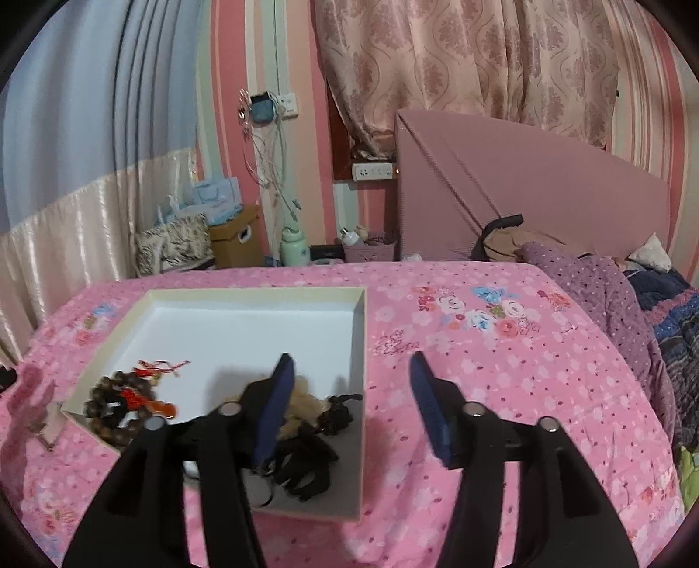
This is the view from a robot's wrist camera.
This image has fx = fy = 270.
[INFO] the surface at (165, 103) compared to the surface at (519, 392), nearer: the surface at (519, 392)
[INFO] the surface at (388, 298) depth: 33.4 cm
[INFO] the surface at (484, 246) depth value: 84.3 cm
[INFO] the surface at (519, 227) z-depth: 84.9 cm
